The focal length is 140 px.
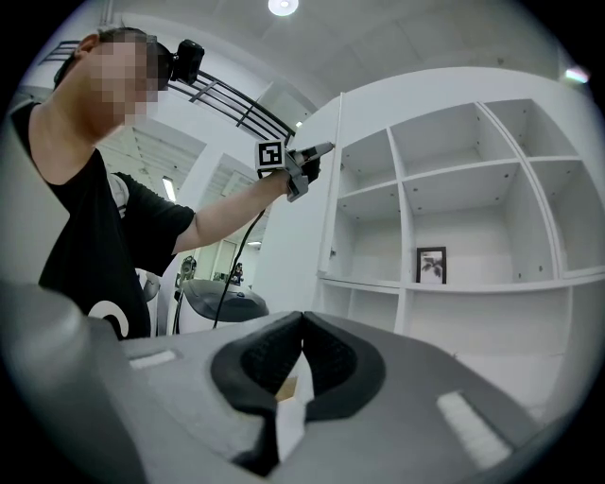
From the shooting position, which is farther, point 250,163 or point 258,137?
point 258,137

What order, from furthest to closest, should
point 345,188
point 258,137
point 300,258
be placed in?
point 258,137 > point 300,258 > point 345,188

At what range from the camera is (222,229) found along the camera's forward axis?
1.048 feet

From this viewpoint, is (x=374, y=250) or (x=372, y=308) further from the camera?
(x=374, y=250)

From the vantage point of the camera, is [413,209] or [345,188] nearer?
[413,209]

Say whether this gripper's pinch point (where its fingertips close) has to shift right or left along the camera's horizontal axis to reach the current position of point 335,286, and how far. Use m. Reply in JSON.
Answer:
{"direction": "right", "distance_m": 0.131}

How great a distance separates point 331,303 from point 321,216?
65.2cm

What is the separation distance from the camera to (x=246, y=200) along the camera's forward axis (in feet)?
1.052

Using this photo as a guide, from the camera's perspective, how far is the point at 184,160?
179.7 cm

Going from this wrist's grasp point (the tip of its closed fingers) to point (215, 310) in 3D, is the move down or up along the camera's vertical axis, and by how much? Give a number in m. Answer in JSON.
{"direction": "down", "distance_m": 0.290}

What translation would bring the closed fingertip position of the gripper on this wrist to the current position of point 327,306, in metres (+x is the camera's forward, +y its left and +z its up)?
(0.399, -0.097, -0.198)

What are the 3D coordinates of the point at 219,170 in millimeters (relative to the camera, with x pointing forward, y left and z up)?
(2017, 1383, 1149)

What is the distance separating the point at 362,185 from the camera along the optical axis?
0.764m

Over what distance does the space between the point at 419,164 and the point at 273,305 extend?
4.458 feet

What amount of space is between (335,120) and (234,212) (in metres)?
1.728

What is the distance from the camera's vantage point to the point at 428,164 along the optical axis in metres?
0.518

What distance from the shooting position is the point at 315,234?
3.303ft

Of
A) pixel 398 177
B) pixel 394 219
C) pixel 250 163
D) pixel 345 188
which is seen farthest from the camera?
pixel 250 163

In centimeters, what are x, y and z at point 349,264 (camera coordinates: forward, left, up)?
(65.6, -21.7, -11.4)

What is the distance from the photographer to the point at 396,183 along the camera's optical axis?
1.276 ft

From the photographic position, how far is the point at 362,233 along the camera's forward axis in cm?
69.0

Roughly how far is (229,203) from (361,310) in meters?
0.647

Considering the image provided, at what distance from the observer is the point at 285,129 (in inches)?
88.06

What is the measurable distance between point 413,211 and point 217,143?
190.6 centimetres

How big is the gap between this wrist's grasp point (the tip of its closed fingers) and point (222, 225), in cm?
29.5

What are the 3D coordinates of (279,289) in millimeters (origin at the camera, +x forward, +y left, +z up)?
(1110, 197, -401)

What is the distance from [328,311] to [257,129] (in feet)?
8.583
